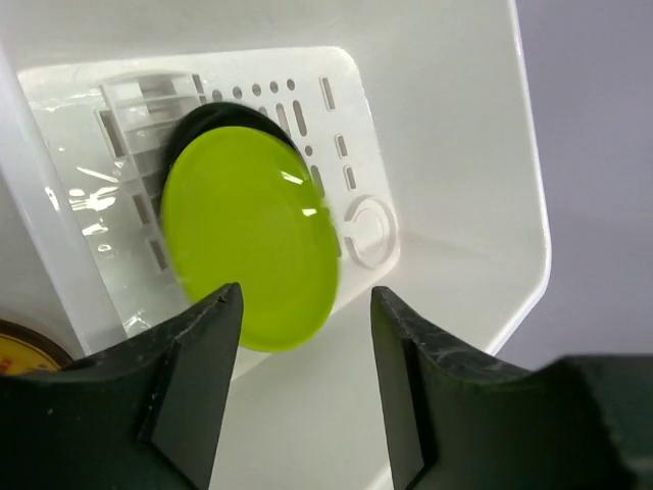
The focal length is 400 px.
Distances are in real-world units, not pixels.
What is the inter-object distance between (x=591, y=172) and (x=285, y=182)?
0.307 m

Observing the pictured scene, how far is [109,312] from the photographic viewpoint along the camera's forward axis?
0.114m

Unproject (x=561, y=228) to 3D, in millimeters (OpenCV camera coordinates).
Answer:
(258, -22, 422)

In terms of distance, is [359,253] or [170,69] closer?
[170,69]

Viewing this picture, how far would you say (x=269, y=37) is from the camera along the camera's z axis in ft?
0.995

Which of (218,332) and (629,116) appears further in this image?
(629,116)

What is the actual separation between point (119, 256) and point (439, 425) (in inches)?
9.24

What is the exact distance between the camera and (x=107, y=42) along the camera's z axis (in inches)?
8.88

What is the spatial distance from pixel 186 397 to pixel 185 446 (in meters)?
0.011

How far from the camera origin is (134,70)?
255mm

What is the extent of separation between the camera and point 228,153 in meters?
0.258

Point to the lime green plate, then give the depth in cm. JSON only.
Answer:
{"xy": [250, 235], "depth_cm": 27.2}

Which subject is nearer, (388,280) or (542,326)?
(388,280)

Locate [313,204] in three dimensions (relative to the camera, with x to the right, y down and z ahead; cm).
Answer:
(-0.4, -3.3, 30.0)

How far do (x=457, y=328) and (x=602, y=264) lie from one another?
0.221 m

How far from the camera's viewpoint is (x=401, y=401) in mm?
95

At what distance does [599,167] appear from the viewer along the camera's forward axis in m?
0.380

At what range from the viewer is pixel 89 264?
11.1cm
